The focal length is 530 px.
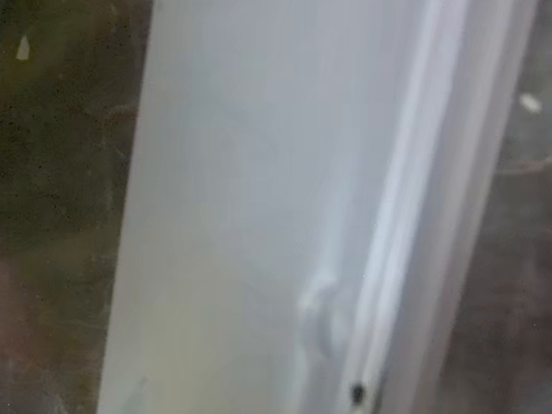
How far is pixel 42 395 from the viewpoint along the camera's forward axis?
0.572 feet

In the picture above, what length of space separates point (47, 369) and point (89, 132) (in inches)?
3.01

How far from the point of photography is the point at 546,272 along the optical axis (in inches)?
3.25

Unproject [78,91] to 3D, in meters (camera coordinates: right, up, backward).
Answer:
(-0.061, 0.033, -0.160)

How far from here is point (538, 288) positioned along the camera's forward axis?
0.272ft

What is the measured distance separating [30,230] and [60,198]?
0.023m

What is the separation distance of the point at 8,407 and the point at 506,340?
0.588 ft

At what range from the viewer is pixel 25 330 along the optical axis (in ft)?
0.593

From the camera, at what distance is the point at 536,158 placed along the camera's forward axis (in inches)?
3.27

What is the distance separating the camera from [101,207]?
152 millimetres

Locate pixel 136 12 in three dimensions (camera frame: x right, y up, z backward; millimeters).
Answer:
(-38, 49, -141)

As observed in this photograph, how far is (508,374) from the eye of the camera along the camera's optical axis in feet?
0.281

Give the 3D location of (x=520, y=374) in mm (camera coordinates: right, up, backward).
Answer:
(37, -24, -85)

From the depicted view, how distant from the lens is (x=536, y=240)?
0.273ft

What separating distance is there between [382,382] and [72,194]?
11.2 cm

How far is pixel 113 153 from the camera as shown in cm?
14.8
